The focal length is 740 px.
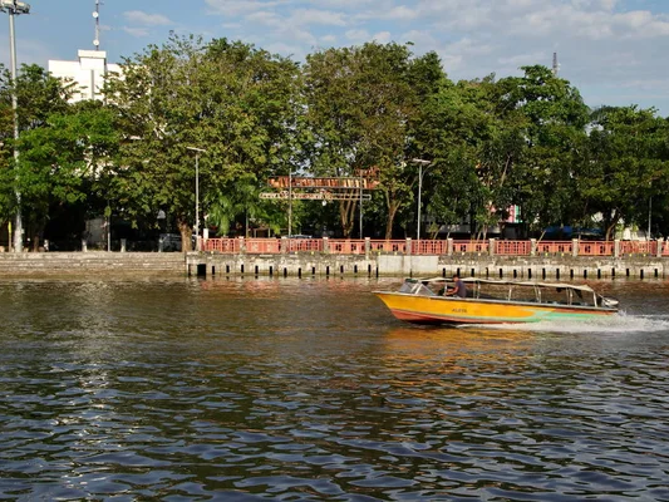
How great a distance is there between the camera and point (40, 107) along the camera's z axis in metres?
60.6

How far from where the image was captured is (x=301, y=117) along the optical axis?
199ft

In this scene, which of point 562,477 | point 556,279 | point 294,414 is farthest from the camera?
point 556,279

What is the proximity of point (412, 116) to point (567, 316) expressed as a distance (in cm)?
3843

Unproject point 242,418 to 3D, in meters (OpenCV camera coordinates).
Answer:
(-1.73, 3.16, 13.96)

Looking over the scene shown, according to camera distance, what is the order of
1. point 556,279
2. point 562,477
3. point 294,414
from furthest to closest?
point 556,279
point 294,414
point 562,477

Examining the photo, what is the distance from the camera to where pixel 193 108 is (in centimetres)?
5741

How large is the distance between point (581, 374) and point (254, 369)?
26.9ft

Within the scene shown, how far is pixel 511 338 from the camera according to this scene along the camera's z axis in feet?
80.1

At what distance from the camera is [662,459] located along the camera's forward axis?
1167 centimetres

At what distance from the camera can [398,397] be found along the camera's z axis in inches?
616

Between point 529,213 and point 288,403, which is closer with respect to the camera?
point 288,403

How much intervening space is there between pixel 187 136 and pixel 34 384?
42753 mm

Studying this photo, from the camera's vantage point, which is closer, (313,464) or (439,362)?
(313,464)

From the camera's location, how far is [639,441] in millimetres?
12652

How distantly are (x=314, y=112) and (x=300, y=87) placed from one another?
2.87 meters

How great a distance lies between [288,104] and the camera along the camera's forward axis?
60655 millimetres

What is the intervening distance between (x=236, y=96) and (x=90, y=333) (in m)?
38.3

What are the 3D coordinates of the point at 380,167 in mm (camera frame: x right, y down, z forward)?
(3823, -6868, 60826)

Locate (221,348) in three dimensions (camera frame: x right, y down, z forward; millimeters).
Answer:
(-3360, 2894, 22067)

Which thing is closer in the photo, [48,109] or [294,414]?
[294,414]

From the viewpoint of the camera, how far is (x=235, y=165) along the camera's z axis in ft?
187

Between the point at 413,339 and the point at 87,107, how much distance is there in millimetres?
46838
